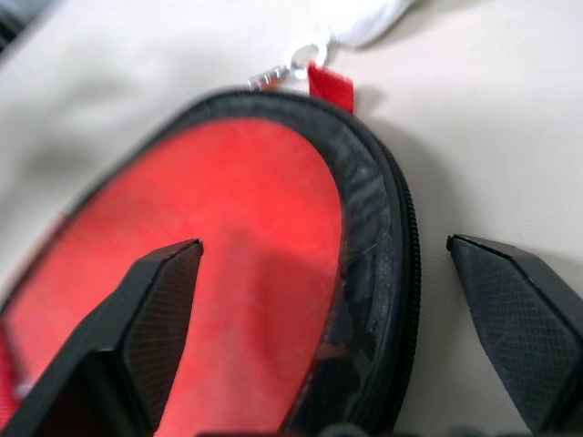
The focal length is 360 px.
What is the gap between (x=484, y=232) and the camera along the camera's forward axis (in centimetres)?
10.2

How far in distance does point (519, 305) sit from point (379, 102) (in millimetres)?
98

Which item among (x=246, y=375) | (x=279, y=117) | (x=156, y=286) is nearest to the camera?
(x=156, y=286)

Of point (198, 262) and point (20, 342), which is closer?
point (198, 262)

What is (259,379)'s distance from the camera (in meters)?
0.098

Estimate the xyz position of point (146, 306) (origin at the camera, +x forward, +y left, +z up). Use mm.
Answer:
(66, 26, -16)

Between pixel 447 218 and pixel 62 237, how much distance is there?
0.588 ft

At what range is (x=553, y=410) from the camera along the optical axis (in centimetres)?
6.3

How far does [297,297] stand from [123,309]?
0.169ft

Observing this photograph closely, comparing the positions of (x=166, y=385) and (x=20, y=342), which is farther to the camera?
(x=20, y=342)

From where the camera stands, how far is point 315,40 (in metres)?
0.175

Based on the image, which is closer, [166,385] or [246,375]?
[166,385]

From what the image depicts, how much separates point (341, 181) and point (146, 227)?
0.088 metres

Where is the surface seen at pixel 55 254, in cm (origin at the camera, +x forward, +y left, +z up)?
(17.7, 11.5, -1.8)

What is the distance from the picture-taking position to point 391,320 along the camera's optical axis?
3.33 inches

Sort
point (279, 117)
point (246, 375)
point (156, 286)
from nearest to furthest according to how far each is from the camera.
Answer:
1. point (156, 286)
2. point (246, 375)
3. point (279, 117)

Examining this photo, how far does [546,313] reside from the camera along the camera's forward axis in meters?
0.064

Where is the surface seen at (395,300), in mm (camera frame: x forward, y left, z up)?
(86, -26, -20)

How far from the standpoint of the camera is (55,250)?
0.179 meters

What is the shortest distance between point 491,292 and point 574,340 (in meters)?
0.023

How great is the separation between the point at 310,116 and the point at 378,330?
81 mm

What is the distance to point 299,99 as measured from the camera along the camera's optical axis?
138 mm

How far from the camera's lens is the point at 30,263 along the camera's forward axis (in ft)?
0.605
